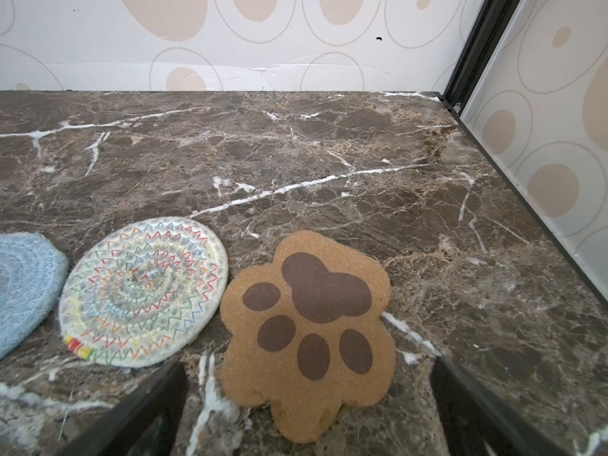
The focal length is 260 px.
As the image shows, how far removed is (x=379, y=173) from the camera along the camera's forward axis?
0.267m

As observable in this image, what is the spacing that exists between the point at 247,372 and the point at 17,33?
0.487 meters

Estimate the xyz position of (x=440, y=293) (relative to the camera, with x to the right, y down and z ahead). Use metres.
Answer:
(0.102, 0.046, 0.190)

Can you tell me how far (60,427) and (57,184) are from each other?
196 millimetres

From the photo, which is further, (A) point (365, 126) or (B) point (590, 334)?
(A) point (365, 126)

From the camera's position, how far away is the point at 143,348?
0.155 m

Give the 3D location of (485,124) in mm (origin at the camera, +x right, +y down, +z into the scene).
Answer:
(273, -146, 377)

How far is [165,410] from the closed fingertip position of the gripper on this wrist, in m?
0.047

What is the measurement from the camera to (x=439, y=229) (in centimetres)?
22.5

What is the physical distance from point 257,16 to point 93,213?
29.9cm

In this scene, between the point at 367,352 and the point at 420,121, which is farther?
the point at 420,121

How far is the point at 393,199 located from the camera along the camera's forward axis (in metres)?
0.246

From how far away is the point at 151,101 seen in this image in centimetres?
33.4

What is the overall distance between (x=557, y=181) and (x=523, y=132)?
7.5 centimetres

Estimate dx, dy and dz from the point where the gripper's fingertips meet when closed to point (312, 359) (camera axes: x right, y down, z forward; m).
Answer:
(0.004, 0.025, 0.061)

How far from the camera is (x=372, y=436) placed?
0.457 feet

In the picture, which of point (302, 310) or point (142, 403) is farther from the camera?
point (302, 310)

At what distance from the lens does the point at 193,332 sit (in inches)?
6.37

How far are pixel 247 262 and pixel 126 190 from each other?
5.43 inches

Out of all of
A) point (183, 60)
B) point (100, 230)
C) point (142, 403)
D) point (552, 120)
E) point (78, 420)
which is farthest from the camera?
point (183, 60)

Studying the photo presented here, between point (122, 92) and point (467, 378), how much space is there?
0.449 metres

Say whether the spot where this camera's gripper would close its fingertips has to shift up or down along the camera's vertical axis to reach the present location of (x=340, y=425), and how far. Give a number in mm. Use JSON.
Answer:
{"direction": "down", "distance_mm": 53}

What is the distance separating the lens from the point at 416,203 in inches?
9.57

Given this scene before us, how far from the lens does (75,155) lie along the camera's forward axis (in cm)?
26.5

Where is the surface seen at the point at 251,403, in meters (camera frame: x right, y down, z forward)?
(-0.029, 0.091, 0.143)

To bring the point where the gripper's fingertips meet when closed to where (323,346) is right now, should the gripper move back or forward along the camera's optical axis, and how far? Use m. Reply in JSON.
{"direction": "forward", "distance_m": 0.066}

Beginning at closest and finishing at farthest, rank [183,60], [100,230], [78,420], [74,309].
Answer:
[78,420] < [74,309] < [100,230] < [183,60]
